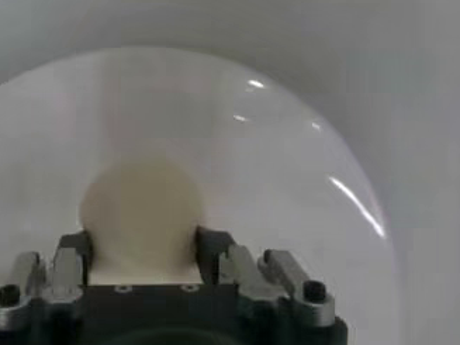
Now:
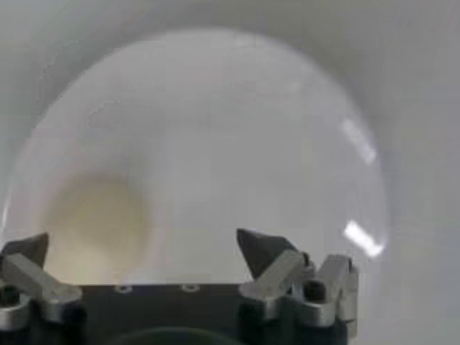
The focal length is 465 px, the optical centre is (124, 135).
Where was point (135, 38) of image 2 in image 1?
[22, 72]
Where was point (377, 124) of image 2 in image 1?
[377, 148]
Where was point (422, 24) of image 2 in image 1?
[419, 7]
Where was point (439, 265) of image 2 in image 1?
out of view
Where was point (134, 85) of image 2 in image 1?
[23, 140]
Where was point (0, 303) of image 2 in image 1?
on the gripper
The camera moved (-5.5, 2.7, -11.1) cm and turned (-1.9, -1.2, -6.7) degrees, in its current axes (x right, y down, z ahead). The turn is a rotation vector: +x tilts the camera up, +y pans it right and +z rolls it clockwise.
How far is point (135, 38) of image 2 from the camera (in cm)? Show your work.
Same point in image 1: (22, 72)
Lens distortion: small
Without the rotation = (22, 72) rotated by (1.9, 1.2, 6.7) degrees = (41, 46)
Parallax in x = 41 − 135 = -94 px
Pixels from centre = 41 − 124 = -83 px
Depth = (focal length × move right − pixels from centre × move ahead) ÷ parallax = (465 × (-5.5) − (-83) × (-11.1)) ÷ (-94) = (-2557.5 − 921.3) ÷ (-94) = -3478.8 ÷ (-94) = 37.0 cm
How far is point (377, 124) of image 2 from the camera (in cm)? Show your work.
Same point in image 1: (377, 148)
Lens distortion: small
Without the rotation = (377, 148) rotated by (1.9, 1.2, 6.7) degrees = (387, 163)
Parallax in y = 163 − 124 = 39 px
Pixels from centre = 163 − 135 = 28 px
Depth = (focal length × move down − pixels from centre × move ahead) ÷ parallax = (465 × 2.7 − 28 × (-11.1)) ÷ 39 = (1255.5 − (-310.8)) ÷ 39 = 1566.3 ÷ 39 = 40.2 cm
